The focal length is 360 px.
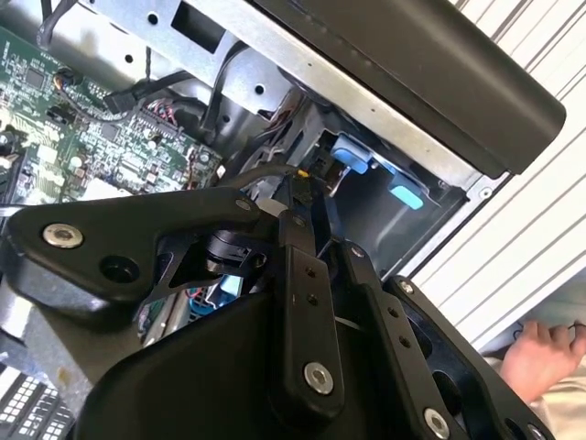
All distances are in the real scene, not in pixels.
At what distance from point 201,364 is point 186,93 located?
250 mm

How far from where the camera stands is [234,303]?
0.270ft

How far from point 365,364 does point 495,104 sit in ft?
0.35

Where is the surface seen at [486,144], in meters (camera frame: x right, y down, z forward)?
(0.075, -0.029, 0.138)

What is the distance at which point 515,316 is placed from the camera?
421mm

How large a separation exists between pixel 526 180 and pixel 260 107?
271mm

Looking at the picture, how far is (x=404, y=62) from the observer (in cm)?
12.3

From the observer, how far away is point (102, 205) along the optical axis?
8.0cm

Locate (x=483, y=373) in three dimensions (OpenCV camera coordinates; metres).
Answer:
(0.049, 0.039, 0.092)

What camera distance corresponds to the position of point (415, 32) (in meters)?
0.12

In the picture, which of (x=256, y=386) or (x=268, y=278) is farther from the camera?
(x=268, y=278)

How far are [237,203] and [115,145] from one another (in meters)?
0.22

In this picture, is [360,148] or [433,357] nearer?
[433,357]

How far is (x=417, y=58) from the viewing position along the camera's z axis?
0.12 m

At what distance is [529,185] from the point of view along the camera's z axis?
33.6cm

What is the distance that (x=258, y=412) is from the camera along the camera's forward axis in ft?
0.20

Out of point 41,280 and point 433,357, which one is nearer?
point 41,280
